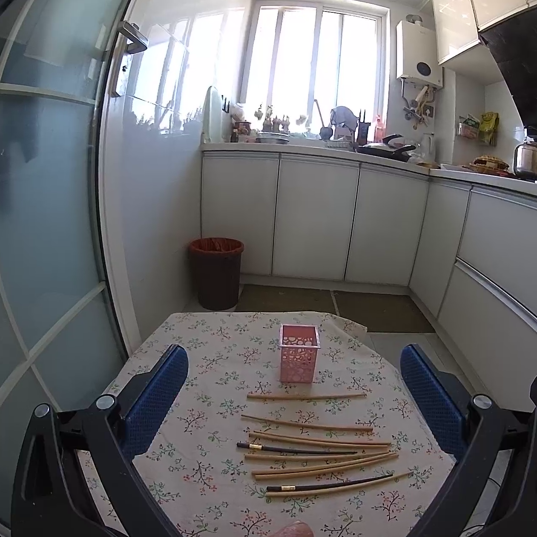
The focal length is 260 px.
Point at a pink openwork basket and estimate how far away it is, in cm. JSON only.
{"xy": [299, 348], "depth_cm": 47.7}
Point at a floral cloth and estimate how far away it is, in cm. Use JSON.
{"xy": [192, 460], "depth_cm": 31.5}
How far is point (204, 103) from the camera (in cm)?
104.6
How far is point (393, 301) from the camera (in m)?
1.457
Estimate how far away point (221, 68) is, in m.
1.134
